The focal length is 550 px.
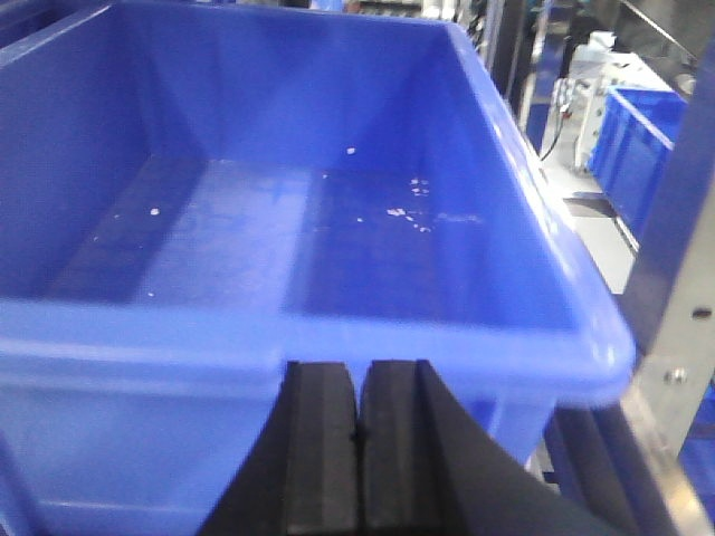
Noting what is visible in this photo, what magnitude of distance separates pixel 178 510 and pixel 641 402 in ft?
0.907

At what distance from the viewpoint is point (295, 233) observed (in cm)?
52.8

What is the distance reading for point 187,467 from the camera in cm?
23.7

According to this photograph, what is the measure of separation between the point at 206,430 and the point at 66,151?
0.330 metres

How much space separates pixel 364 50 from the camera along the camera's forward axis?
569mm

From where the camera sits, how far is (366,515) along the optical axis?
0.075 m

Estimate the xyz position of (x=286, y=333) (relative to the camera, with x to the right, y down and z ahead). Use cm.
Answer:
(-2.4, 2.7, 17.9)

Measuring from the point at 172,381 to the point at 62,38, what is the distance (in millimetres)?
386

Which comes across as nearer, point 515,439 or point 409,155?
point 515,439

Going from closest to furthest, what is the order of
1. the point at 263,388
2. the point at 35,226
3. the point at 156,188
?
1. the point at 263,388
2. the point at 35,226
3. the point at 156,188

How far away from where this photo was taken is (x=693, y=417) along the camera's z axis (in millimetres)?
393

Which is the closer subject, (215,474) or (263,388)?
(263,388)

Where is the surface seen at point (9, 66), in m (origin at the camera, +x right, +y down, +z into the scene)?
(-0.237, -0.124, 0.377)

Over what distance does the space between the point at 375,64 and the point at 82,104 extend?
0.281 metres

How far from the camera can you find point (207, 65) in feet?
1.897

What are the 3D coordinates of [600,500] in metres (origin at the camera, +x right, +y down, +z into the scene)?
(0.151, 0.158, 0.351)

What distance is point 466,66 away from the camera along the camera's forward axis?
0.444m

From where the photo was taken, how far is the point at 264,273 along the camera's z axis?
0.475 m

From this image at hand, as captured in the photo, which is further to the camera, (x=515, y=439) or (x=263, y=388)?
(x=515, y=439)

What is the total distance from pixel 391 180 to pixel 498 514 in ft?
1.870

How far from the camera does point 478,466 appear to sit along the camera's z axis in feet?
0.252

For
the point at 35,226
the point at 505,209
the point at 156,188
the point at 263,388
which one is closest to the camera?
the point at 263,388

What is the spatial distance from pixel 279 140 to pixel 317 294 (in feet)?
0.773
